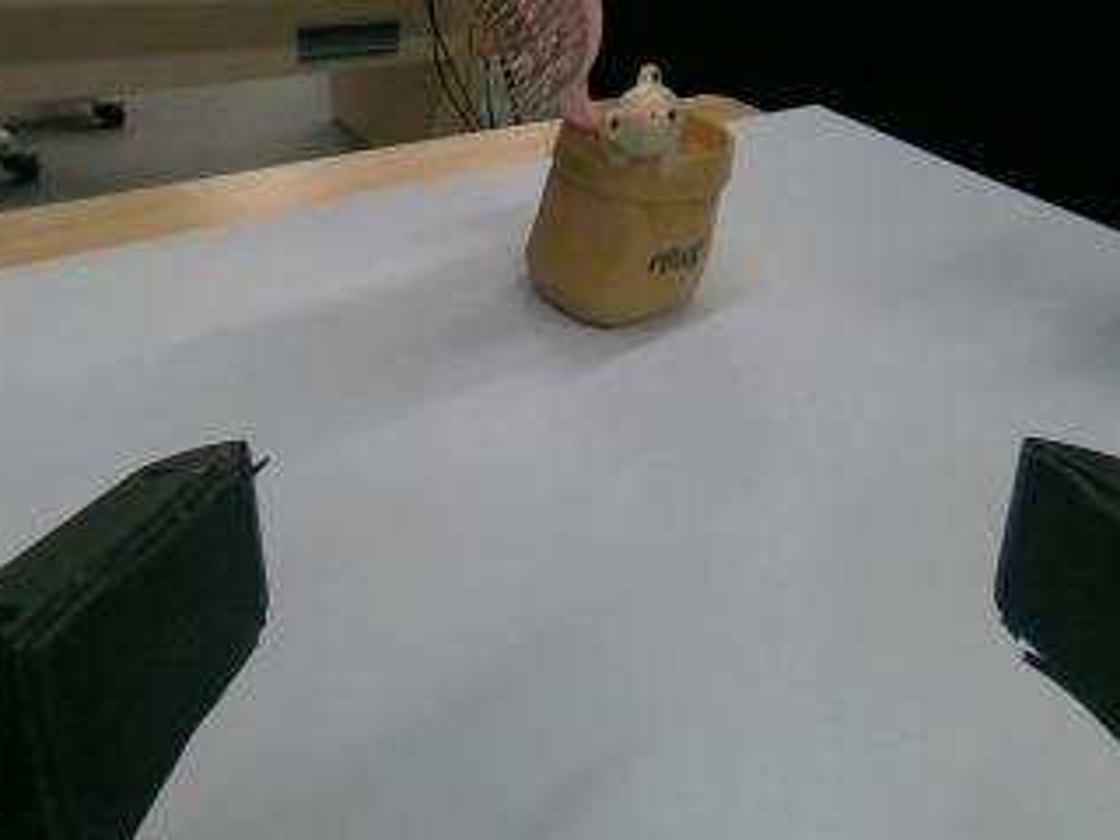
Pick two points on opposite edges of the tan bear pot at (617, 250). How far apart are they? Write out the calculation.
Physical span ≈ 7.6 cm
Edges: (543, 190), (711, 237)
Apparent span = √((711 - 543)² + (237 - 190)²) = 174 px
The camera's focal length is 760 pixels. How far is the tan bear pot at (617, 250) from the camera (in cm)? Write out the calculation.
Distance from the camera = focal length × physical span / apparent span = 760 × 7.6 / 174 = 33.2 cm
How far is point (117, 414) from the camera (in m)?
0.259
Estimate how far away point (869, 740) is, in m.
0.203
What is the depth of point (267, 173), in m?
0.461
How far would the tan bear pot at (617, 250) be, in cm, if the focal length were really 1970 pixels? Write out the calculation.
Distance from the camera = focal length × physical span / apparent span = 1970 × 7.6 / 174 = 86.0 cm
